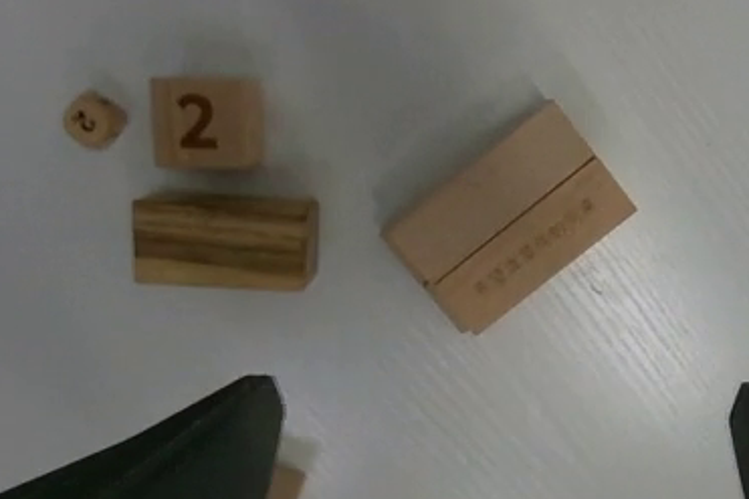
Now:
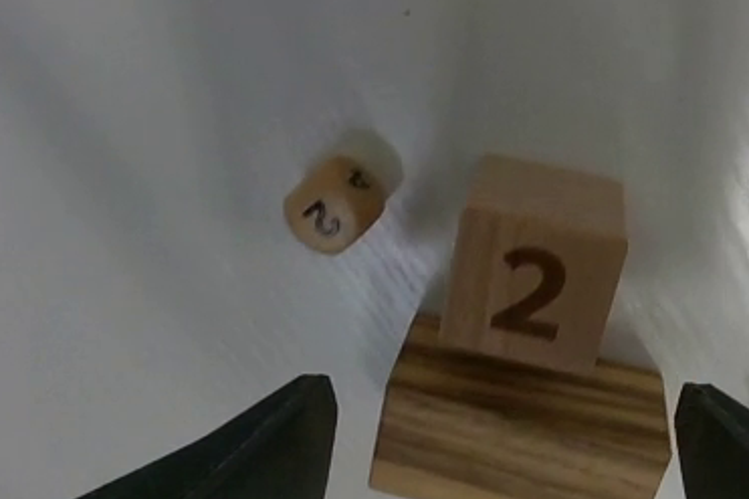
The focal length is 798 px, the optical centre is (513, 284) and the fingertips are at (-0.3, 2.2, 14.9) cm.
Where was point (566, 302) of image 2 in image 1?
[217, 123]
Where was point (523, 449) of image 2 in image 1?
[220, 227]
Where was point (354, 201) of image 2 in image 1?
[103, 110]
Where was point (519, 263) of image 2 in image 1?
[186, 104]
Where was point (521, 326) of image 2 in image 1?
[197, 143]
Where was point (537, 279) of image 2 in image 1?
[198, 112]
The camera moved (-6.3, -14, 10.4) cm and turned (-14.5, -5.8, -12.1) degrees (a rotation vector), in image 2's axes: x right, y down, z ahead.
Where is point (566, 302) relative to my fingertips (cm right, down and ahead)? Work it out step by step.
Same point in image 1: (217, 123)
Lens distortion: small
Corrected for the turn = (217, 123) rotated by (14.5, 5.8, 12.1) degrees = (346, -150)
Parallax in y = -150 - 302 = -452 px
Pixels from centre = -150 - 284 = -434 px
Depth = (focal length * move down - pixels from centre * move ahead) / parallax = (798 * (-14) - (-434) * 10.4) / (-452) = (-11172 - (-4513.6)) / (-452) = -6658.4 / (-452) = 14.7 cm
Right of the camera = (x - centre x) * depth / focal length = (566 - 513) * 14.7 / 798 = 1.0 cm
Down from the camera = (y - centre y) * depth / focal length = (302 - 284) * 14.7 / 798 = 0.3 cm
From the fingertips = (right, down, depth) - fingertips = (1.0, 0.3, 14.7) - (-0.3, 2.2, 14.9) = (1.3, -1.9, -0.2) cm
Between the fingers? maybe
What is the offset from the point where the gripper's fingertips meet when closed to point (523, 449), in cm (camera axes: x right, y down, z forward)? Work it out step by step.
Same point in image 1: (220, 227)
Lens distortion: small
Corrected for the turn = (220, 227) rotated by (14.5, 5.8, 12.1) degrees = (334, -33)
Parallax in y = -33 - 449 = -482 px
Pixels from centre = -33 - 284 = -317 px
Depth = (focal length * move down - pixels from centre * move ahead) / parallax = (798 * (-14) - (-317) * 10.4) / (-482) = (-11172 - (-3296.8)) / (-482) = -7875.2 / (-482) = 16.3 cm
Right of the camera = (x - centre x) * depth / focal length = (523 - 513) * 16.3 / 798 = 0.2 cm
Down from the camera = (y - centre y) * depth / focal length = (449 - 284) * 16.3 / 798 = 3.4 cm
From the fingertips = (right, down, depth) - fingertips = (0.2, 3.4, 16.3) - (-0.3, 2.2, 14.9) = (0.5, 1.2, 1.4) cm
Between the fingers? no
